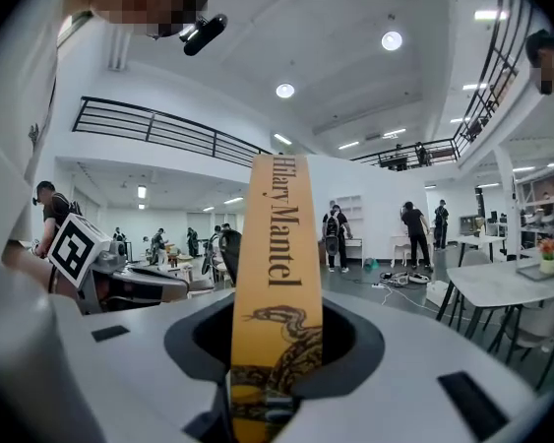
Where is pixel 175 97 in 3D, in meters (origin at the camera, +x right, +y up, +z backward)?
(-2.457, 2.956, -2.507)

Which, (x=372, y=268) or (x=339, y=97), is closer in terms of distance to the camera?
(x=372, y=268)

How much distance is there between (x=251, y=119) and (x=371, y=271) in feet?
18.120

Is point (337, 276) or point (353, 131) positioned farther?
point (353, 131)

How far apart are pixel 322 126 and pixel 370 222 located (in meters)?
5.522

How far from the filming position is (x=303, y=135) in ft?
20.420

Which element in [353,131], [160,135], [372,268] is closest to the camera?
[160,135]

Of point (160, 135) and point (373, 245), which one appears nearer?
point (160, 135)

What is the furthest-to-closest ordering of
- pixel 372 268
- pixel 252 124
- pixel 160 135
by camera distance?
pixel 252 124 > pixel 372 268 > pixel 160 135

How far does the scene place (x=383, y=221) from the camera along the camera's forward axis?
339.3 cm

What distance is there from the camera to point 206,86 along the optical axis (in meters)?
2.991

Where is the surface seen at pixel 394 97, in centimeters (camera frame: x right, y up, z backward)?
(476.3, 493.7, -396.6)

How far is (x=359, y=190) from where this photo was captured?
374.1 centimetres

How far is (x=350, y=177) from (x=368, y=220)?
4.234ft

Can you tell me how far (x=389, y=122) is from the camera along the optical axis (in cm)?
533.2

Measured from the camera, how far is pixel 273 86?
4.025m

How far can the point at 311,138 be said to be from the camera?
6.711m

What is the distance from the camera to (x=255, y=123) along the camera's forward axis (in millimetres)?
4361

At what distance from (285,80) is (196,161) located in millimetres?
4140

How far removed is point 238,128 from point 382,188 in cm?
438.6

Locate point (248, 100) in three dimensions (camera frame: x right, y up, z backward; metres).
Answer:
(-0.938, 3.940, -3.995)

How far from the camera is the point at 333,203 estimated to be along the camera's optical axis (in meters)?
4.158

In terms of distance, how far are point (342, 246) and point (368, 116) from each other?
624.4cm
